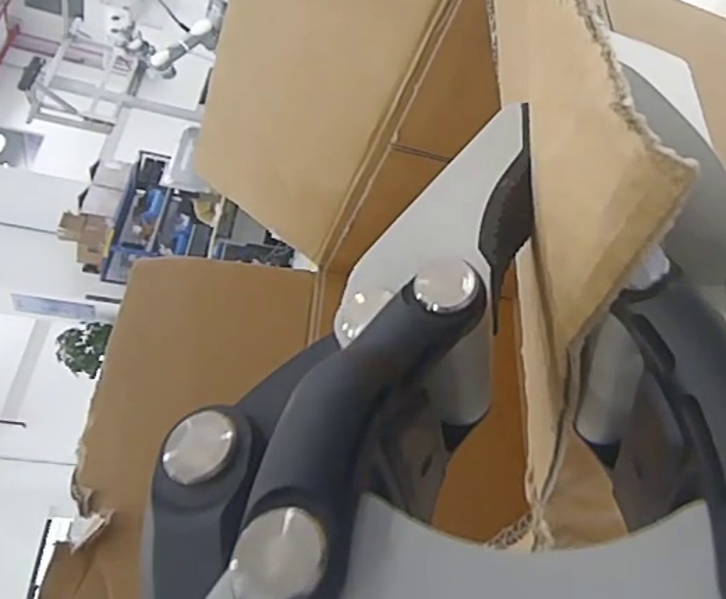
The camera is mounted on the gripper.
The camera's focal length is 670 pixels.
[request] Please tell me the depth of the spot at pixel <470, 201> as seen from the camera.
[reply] about 104 mm
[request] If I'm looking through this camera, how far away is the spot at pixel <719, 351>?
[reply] about 74 mm
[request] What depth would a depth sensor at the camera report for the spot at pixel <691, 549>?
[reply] about 64 mm
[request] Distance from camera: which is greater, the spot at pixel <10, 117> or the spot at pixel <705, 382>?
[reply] the spot at pixel <10, 117>
